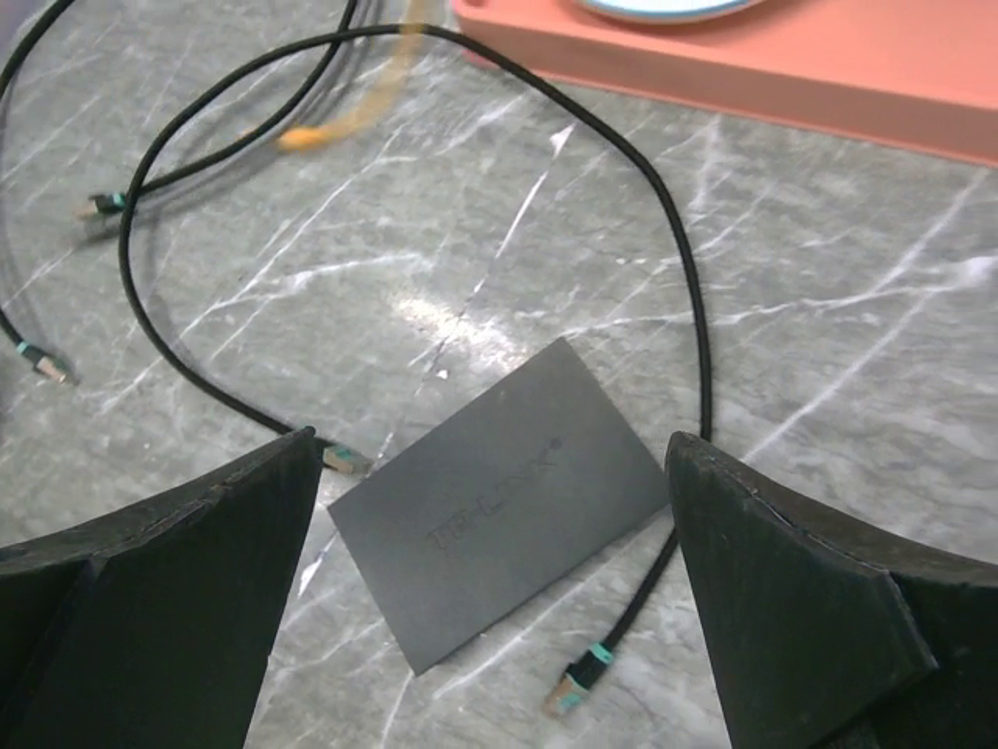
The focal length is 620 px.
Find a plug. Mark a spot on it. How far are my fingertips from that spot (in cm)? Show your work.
Where the fingertips would meet: pixel (488, 447), depth: about 14.9 cm
Plug: pixel (580, 678), depth: about 29.3 cm
Forward = object depth - fingertip depth = 29.3 - 14.9 = 14.4 cm
Right of the fingertips: about 3.9 cm
Down from the fingertips: about 12.9 cm
Distance = sqrt(forward^2 + right^2 + down^2) = sqrt(14.4^2 + 3.9^2 + 12.9^2) = 19.7 cm
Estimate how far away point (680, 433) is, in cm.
16.5
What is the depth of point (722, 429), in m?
0.32
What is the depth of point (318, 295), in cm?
39.4
